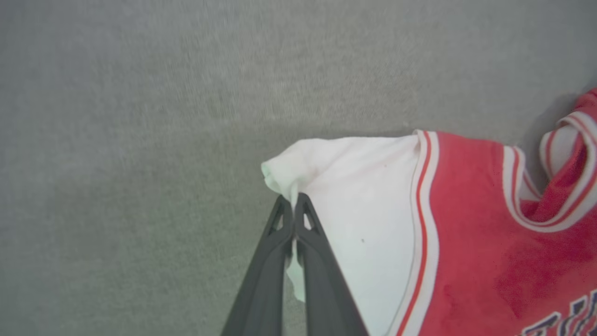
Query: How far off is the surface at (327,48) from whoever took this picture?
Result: Approx. 17.0 cm
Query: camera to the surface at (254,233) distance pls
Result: Approx. 14.9 cm
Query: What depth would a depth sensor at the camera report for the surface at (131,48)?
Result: Approx. 15.4 cm
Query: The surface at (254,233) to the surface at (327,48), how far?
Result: Approx. 14.1 cm
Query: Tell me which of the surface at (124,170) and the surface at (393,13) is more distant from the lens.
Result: The surface at (393,13)
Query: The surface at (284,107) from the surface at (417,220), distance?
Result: Approx. 11.8 cm
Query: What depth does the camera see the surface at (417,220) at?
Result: Approx. 15.1 cm
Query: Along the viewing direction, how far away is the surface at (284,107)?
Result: Approx. 15.9 cm
